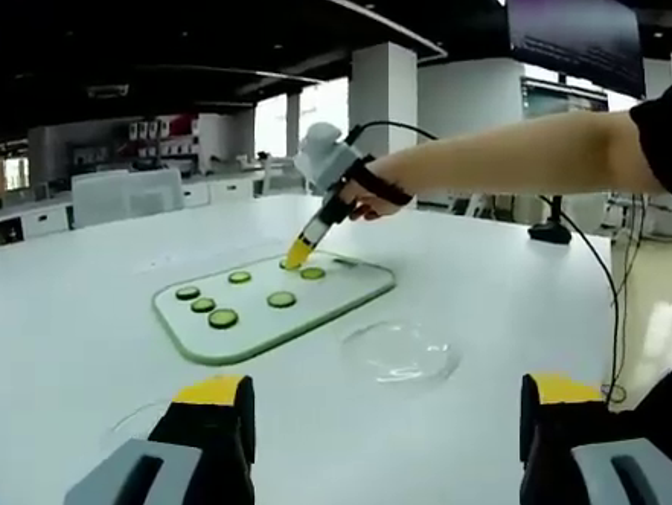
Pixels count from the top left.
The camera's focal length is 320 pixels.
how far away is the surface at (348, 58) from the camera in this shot 4.6 m
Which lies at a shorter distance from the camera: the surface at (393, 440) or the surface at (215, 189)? The surface at (393, 440)
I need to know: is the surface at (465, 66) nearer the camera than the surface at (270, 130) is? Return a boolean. True
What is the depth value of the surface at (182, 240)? 0.7 m
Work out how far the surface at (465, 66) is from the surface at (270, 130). 3.8 m
